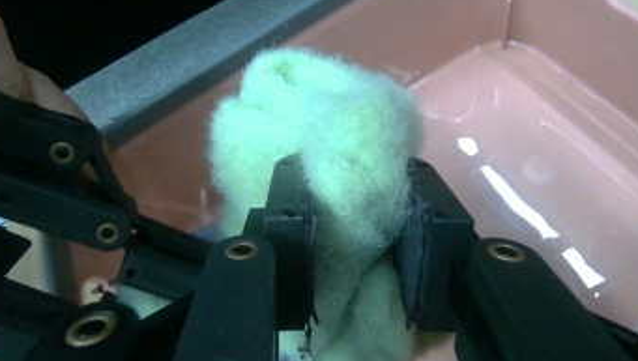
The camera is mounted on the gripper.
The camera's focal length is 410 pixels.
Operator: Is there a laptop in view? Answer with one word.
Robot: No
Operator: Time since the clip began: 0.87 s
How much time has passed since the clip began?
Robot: 0.87 s have passed since the clip began.
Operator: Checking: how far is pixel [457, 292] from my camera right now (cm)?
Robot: 7.6 centimetres.
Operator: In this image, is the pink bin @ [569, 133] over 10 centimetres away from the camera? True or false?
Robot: True.
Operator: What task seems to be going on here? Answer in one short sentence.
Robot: A gripper seems to be picking up or placing a soft, fuzzy item at a bin.
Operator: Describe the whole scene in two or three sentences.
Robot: A black gripper is holding a fuzzy, pale green bundle between its two jaws. Behind it is a pinkish bin with a shiny bottom that reflects light. A grey edge runs along the upper left, next to a dark background.
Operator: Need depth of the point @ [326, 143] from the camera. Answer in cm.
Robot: 8.5 centimetres.
